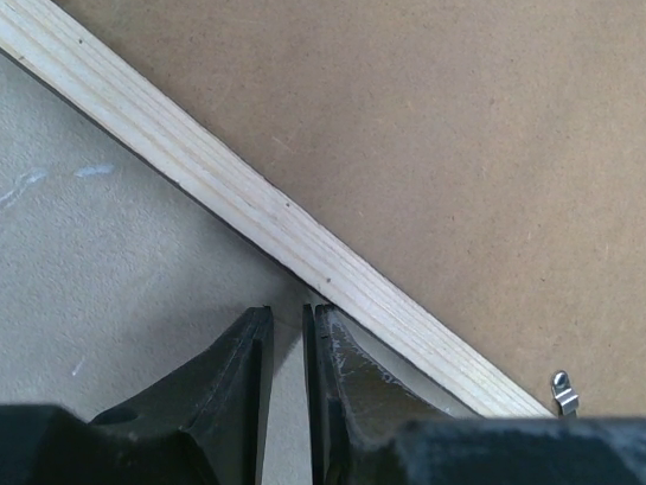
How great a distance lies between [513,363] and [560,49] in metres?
0.107

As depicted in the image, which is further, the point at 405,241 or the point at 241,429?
the point at 405,241

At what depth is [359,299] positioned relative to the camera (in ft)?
0.483

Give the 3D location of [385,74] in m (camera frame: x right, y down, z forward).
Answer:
(0.018, -0.049, 0.149)

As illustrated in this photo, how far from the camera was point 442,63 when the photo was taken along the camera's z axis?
0.155m

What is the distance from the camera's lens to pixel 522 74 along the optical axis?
0.539ft

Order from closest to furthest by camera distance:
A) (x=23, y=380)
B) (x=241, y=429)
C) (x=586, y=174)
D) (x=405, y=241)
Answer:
(x=241, y=429)
(x=23, y=380)
(x=405, y=241)
(x=586, y=174)

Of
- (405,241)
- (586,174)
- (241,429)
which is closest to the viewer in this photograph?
(241,429)

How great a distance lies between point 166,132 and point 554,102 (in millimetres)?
126

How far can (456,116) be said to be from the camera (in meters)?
0.158

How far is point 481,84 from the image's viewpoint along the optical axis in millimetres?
160

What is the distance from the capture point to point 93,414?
13.8 cm

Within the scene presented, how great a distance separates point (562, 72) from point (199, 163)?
0.124 meters

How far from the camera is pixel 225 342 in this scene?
11.0cm

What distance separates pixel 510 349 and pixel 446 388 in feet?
0.102

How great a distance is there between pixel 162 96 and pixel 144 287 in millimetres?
51

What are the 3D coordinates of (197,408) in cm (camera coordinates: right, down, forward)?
(-1.9, 2.4, 7.5)

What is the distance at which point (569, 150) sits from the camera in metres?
0.174

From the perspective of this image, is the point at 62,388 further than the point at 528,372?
No

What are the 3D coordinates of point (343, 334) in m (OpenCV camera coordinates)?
(0.005, 0.021, 0.115)

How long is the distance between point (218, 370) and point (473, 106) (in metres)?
0.115

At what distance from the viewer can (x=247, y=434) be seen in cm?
10.0

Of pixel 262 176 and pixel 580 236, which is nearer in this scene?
pixel 262 176
